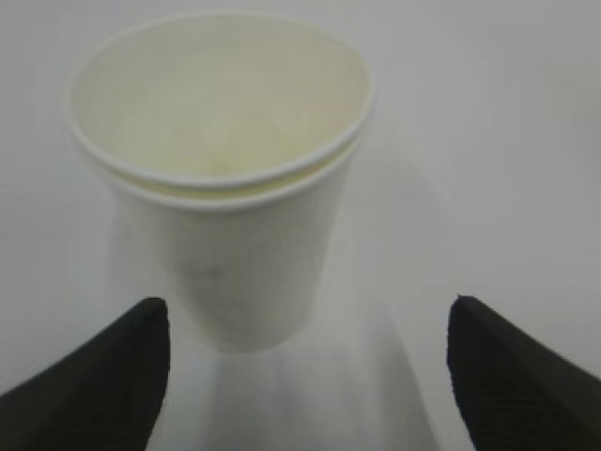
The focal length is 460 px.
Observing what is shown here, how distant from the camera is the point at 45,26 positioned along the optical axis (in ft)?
1.004

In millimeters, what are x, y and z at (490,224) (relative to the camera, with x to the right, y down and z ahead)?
(80, 6, 195)

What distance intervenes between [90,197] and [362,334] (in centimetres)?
12.7

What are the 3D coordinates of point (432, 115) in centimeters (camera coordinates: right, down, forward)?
(7.1, -5.1, 25.0)

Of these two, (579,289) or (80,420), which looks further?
(579,289)

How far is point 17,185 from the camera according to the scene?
201 millimetres

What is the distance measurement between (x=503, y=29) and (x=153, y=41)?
281mm

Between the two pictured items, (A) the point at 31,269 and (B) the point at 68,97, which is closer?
(A) the point at 31,269

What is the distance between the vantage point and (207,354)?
150mm

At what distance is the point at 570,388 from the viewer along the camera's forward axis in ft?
0.239

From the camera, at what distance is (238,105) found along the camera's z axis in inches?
5.74

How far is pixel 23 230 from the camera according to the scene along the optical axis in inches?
7.23

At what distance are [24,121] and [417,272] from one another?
7.98 inches

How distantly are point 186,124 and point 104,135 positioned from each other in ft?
0.103

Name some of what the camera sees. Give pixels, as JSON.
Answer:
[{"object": "paper cup", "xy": [224, 178]}]

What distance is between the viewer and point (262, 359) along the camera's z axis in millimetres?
150

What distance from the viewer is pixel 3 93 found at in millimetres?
250

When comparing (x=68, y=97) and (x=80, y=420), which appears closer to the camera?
(x=80, y=420)
